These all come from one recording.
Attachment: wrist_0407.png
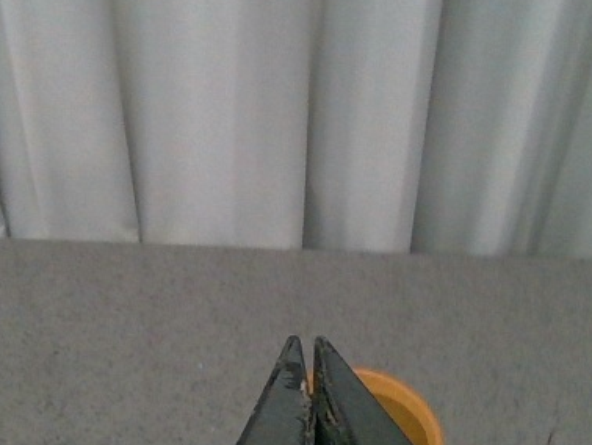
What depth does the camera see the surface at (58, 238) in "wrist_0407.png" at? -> Seen from the camera, the surface at (58, 238) in "wrist_0407.png" lies at a depth of 63.3 cm.
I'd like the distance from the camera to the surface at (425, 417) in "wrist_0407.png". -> Along the camera's viewing axis, the surface at (425, 417) in "wrist_0407.png" is 30.8 cm out.
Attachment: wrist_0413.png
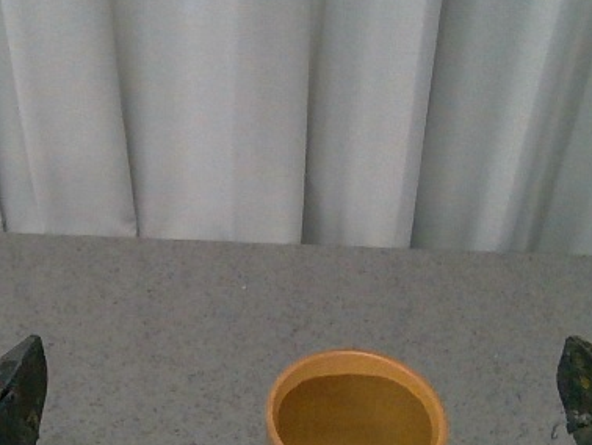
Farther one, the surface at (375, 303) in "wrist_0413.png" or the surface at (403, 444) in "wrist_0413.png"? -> Comparing the surface at (403, 444) in "wrist_0413.png" and the surface at (375, 303) in "wrist_0413.png", the more distant object is the surface at (375, 303) in "wrist_0413.png".
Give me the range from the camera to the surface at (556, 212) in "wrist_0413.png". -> The surface at (556, 212) in "wrist_0413.png" appears at a camera distance of 69.7 cm.
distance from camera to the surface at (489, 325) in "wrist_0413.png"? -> Along the camera's viewing axis, the surface at (489, 325) in "wrist_0413.png" is 55.0 cm out.
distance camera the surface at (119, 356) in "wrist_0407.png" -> The distance between the lens and the surface at (119, 356) in "wrist_0407.png" is 50.3 cm.
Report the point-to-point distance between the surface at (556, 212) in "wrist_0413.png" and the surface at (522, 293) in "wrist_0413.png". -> The surface at (556, 212) in "wrist_0413.png" and the surface at (522, 293) in "wrist_0413.png" sit about 15.1 cm from each other.
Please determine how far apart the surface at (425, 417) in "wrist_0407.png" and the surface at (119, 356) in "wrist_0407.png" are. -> The surface at (425, 417) in "wrist_0407.png" and the surface at (119, 356) in "wrist_0407.png" are 28.5 cm apart.
